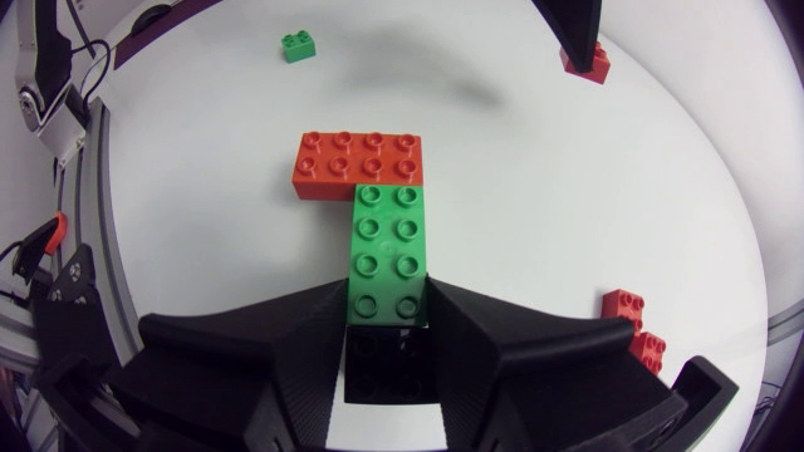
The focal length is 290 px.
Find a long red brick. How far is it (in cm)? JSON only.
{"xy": [358, 158], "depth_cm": 14.2}
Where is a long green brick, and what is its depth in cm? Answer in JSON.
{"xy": [386, 245], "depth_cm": 12.3}
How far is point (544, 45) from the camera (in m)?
0.33
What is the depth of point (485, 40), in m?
0.31
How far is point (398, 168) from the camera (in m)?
0.13
